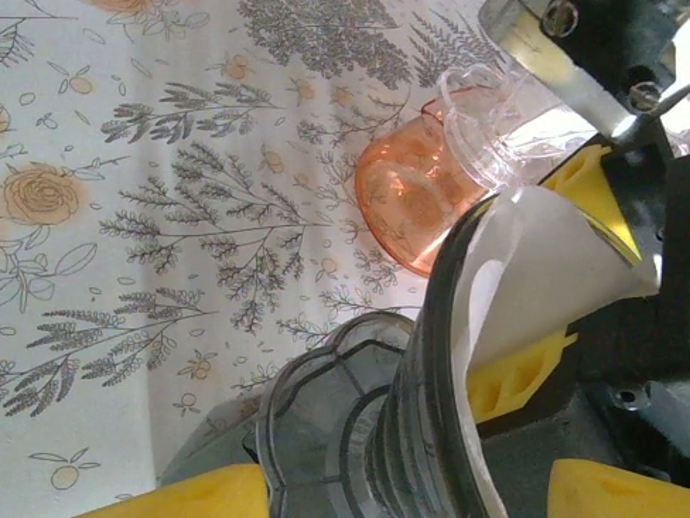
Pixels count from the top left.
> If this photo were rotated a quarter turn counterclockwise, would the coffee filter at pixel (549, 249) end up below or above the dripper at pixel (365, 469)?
above
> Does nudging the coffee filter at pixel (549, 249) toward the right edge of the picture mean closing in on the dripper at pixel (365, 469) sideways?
no
